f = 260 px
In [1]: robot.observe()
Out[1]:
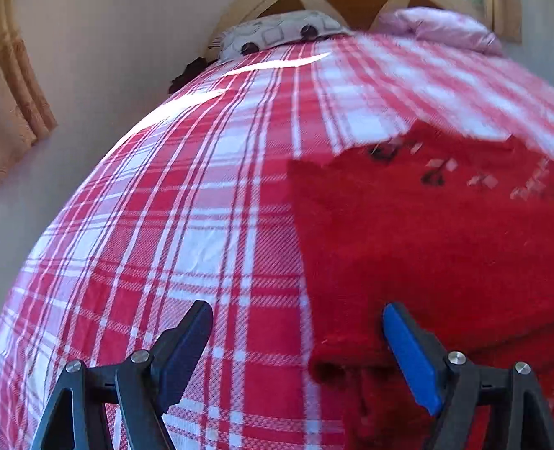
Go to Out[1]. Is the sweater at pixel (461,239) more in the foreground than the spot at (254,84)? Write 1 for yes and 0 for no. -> 1
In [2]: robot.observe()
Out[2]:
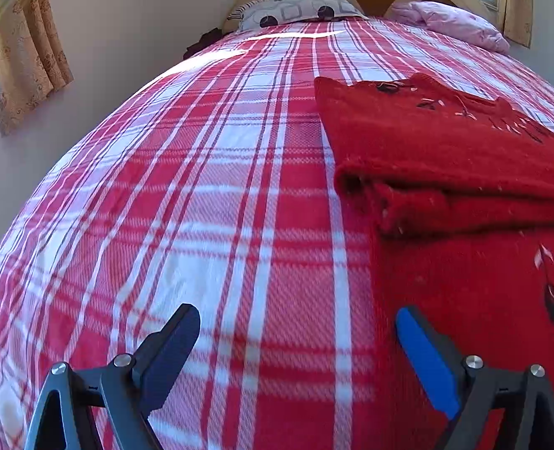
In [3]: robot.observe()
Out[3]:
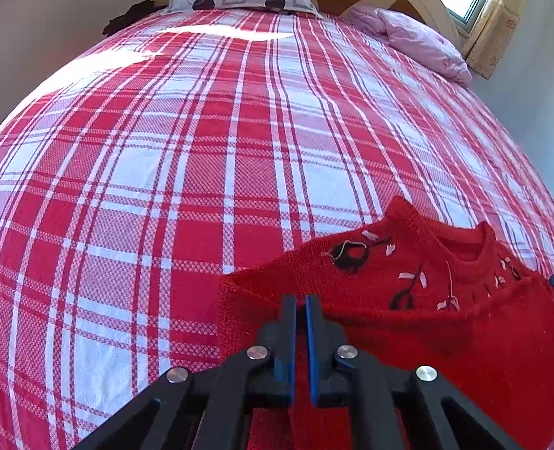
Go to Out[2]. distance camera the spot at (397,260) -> 0.12 meters.
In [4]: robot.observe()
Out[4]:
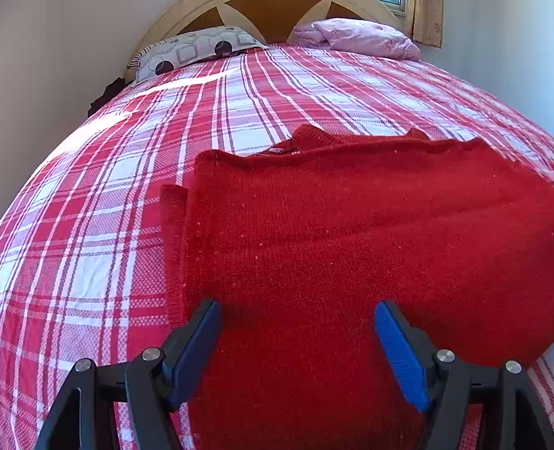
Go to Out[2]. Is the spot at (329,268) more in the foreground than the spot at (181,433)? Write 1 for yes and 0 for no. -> 0
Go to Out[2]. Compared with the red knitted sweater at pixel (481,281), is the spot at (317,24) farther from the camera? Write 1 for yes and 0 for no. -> 1
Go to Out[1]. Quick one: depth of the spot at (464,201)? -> 0.16 meters.
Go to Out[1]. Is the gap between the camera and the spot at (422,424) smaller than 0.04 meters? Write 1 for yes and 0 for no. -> 0
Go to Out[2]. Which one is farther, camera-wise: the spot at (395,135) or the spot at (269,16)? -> The spot at (269,16).
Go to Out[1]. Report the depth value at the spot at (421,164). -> 0.20 meters.
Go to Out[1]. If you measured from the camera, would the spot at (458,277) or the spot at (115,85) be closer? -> The spot at (458,277).
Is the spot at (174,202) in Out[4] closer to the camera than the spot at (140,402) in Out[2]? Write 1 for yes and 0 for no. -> 0
